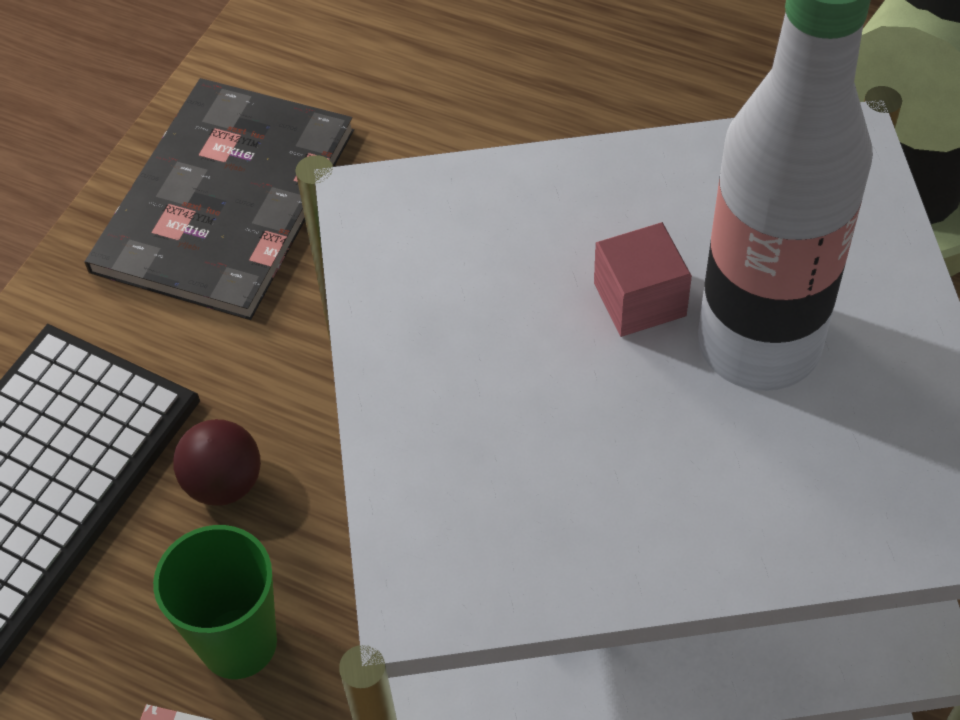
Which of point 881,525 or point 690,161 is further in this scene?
point 690,161

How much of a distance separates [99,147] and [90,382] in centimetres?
111.0

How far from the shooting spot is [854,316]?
2.511 ft

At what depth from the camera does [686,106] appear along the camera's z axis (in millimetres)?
1235

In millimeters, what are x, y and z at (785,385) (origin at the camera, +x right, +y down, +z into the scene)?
(144, 12, 742)

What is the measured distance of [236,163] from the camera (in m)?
1.199

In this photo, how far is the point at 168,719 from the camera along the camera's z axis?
36.85 inches

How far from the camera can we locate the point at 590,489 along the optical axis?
0.717 m

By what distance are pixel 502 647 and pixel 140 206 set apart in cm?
61.5

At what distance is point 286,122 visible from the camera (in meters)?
1.220

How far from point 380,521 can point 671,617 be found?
0.449ft

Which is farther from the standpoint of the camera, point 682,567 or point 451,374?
point 451,374

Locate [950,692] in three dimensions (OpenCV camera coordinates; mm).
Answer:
(239, 169, 801)

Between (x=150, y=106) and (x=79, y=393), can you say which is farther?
(x=150, y=106)

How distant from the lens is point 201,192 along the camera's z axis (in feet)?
3.884

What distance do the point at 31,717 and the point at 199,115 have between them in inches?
19.20

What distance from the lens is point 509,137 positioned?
1.224m
